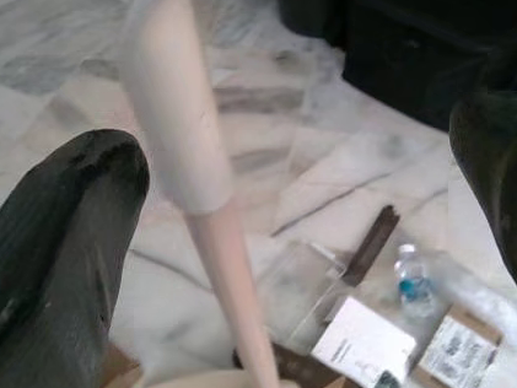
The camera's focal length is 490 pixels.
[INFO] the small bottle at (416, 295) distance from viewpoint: 774 mm.
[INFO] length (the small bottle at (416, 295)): 121 mm.
